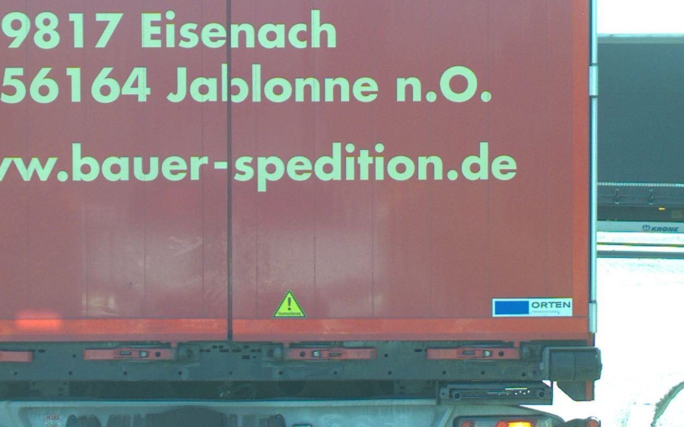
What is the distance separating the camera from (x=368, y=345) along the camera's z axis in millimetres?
6319

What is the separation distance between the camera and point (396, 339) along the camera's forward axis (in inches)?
249

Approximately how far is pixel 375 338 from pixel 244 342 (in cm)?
45

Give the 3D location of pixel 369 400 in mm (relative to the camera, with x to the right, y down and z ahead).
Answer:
(127, 859, 8521)

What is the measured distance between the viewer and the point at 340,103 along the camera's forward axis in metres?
6.47

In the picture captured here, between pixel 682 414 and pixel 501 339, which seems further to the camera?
pixel 682 414

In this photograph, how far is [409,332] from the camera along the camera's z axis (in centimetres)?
631

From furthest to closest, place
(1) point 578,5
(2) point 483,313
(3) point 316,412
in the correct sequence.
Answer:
(3) point 316,412
(2) point 483,313
(1) point 578,5

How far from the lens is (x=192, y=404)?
8.48m

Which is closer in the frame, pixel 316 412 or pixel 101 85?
pixel 101 85

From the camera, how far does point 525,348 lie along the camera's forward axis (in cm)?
640

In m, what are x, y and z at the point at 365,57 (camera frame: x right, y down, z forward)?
(0.08, -0.54, 6.43)

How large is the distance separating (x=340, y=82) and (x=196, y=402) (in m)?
2.75

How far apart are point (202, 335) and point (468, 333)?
36.0 inches

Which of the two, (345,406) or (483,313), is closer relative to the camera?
(483,313)

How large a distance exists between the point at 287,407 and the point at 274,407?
59 millimetres

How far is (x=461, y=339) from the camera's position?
632 cm

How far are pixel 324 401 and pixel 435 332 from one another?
2.28 meters

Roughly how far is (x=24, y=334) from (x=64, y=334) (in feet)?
0.45

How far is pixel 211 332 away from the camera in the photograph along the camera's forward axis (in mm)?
6298

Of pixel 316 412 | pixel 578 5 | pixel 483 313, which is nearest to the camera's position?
pixel 578 5

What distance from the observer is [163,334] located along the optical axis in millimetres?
6326

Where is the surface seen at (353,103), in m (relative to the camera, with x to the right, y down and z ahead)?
(0.04, -0.38, 6.51)
